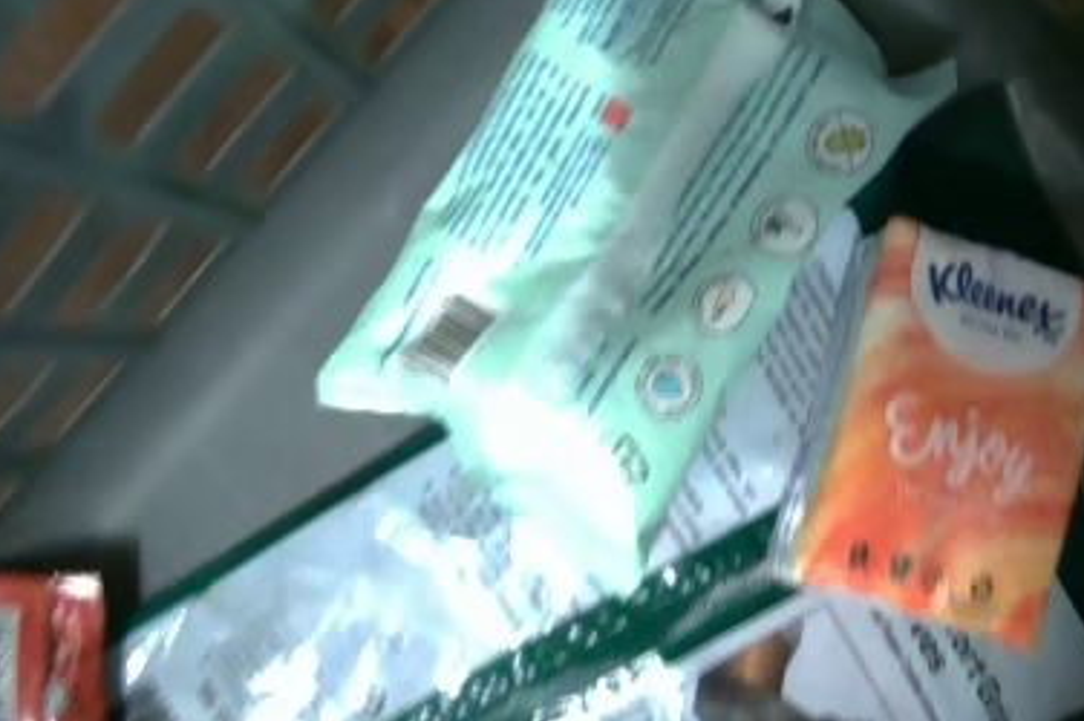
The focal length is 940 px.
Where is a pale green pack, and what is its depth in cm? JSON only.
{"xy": [687, 131], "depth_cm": 18.2}
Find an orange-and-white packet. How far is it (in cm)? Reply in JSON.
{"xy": [923, 514], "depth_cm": 17.5}
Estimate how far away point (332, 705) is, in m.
0.22
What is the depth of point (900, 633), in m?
0.21
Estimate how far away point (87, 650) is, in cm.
21.6
